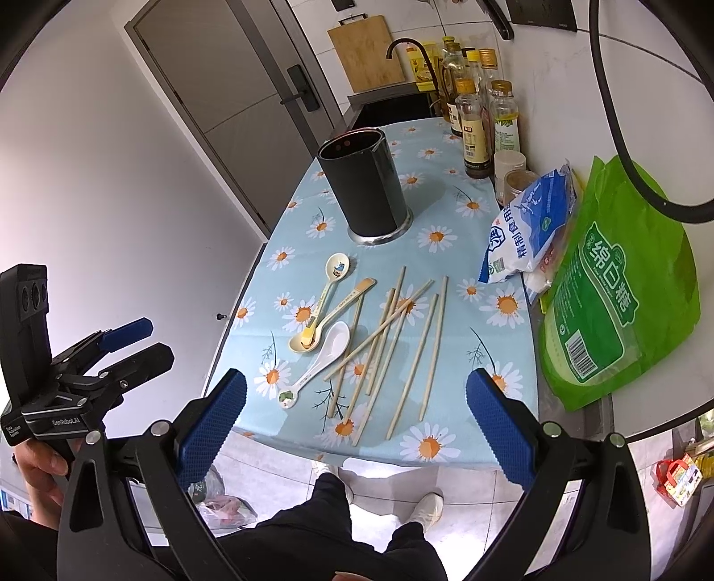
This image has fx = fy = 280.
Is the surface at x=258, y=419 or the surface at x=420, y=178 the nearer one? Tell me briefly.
The surface at x=258, y=419, it seems.
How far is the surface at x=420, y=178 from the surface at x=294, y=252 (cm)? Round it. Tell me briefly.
Around 30cm, point to point.
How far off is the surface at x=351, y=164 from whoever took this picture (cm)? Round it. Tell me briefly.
Its depth is about 34cm.
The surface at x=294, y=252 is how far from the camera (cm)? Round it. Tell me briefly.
Approximately 51cm.
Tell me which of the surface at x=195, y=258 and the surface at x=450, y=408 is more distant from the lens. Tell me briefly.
I'd go with the surface at x=195, y=258.
